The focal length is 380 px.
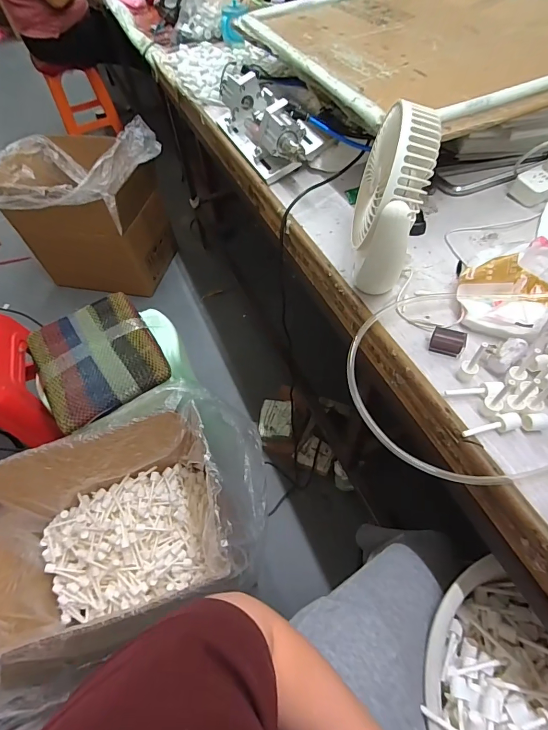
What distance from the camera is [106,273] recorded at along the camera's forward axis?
1.597 meters

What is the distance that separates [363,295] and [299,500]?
774mm

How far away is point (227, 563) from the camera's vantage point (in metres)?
0.605

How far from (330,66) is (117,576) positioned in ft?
3.712

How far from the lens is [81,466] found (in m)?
0.745

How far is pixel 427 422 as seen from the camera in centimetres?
46.8

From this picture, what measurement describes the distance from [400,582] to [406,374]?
0.928ft

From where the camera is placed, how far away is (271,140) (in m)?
0.699

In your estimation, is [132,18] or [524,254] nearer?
[524,254]

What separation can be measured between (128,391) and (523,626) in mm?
754

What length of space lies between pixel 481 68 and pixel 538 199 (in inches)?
10.63

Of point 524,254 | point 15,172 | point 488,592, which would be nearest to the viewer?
point 524,254

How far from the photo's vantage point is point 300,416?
1151mm

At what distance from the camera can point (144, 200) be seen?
141.3cm

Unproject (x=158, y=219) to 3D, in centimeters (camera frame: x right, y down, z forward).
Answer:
(-46.1, -57.8, 151.9)

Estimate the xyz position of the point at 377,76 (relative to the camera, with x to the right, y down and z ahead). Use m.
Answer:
(0.180, -0.503, 0.665)

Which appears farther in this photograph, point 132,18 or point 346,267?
point 132,18

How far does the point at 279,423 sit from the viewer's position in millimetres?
1149

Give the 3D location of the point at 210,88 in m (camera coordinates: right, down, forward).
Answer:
(-0.158, -0.693, 0.957)

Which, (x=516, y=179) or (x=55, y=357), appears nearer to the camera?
(x=516, y=179)

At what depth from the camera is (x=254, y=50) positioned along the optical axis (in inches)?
41.33

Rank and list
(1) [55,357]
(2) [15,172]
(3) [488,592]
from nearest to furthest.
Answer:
1. (3) [488,592]
2. (1) [55,357]
3. (2) [15,172]

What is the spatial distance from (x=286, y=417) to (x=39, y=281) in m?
1.257
